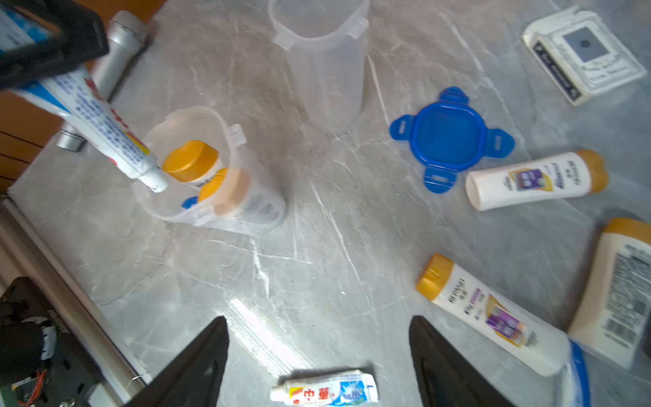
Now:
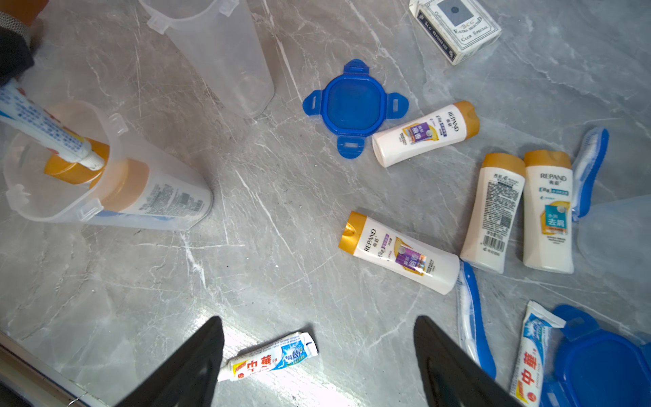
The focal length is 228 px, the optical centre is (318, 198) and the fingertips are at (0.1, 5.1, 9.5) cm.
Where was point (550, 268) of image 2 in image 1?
out of view
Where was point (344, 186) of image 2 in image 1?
[426, 222]
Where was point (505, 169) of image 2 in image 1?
[641, 242]
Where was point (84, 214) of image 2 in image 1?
[198, 219]
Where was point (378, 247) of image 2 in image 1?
[465, 301]
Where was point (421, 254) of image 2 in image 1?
[521, 322]
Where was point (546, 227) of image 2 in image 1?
out of view
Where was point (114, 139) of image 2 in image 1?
[233, 150]
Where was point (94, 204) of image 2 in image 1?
[207, 211]
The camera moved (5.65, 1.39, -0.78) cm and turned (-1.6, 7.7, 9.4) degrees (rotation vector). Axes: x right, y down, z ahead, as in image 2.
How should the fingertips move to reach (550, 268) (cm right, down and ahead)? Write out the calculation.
Match in image 1: out of view, so can't triangulate
Estimated depth: about 22.2 cm
Right of the camera: about 22.6 cm
Down from the camera: about 6.4 cm
Offset = (right, down, depth) - fingertips = (22.6, 6.4, 22.2) - (0.1, 5.1, 9.5) = (22.5, 1.3, 12.7) cm
Between the fingers? no
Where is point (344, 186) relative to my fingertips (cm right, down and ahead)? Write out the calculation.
Match in image 1: (426, 222)
Lens distortion: small
Corrected for the turn = (426, 222) rotated by (1.6, -7.7, -9.4) degrees = (392, 200)
Disparity in x = 392 - 344 = 48 px
Pixels from centre = 392 - 318 = 74 px
Depth = (focal length * move right - pixels from centre * move ahead) / disparity = (228 * 5.65 - 74 * (-0.78)) / 48 = (1288.2 - (-57.72)) / 48 = 1345.92 / 48 = 28.0 cm
Right of the camera: about 3.2 cm
Down from the camera: about -1.3 cm
Offset = (right, down, depth) - fingertips = (3.2, -1.3, 28.0) - (0.1, 5.1, 9.5) = (3.1, -6.4, 18.5) cm
Between the fingers? no
